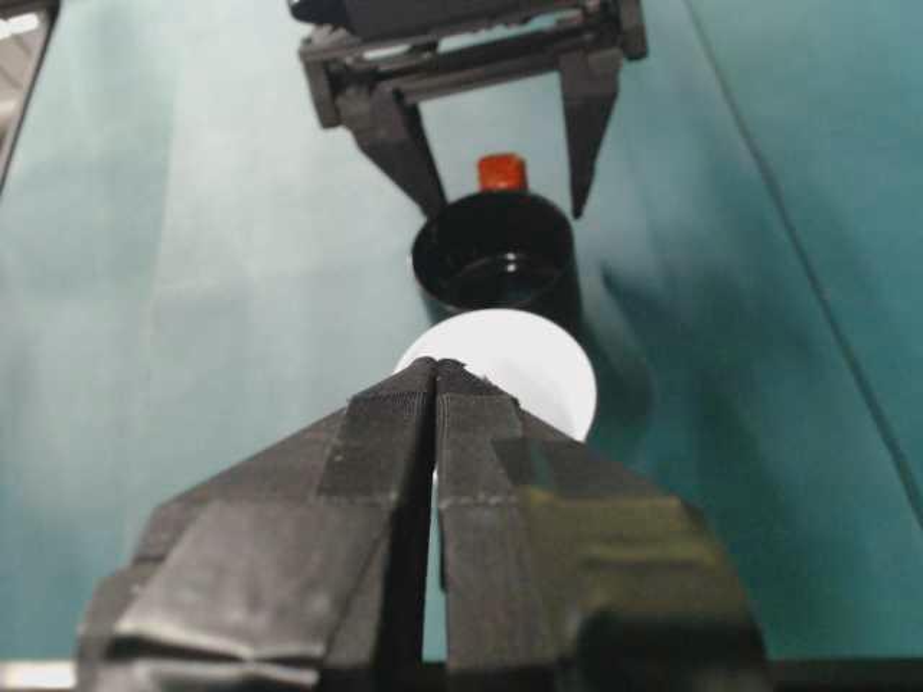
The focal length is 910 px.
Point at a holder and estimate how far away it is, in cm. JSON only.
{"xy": [491, 260], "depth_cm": 43.6}
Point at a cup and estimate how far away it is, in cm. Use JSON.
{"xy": [527, 368], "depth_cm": 36.9}
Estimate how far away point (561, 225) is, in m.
0.393
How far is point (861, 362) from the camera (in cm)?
39.3
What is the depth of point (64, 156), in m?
0.598
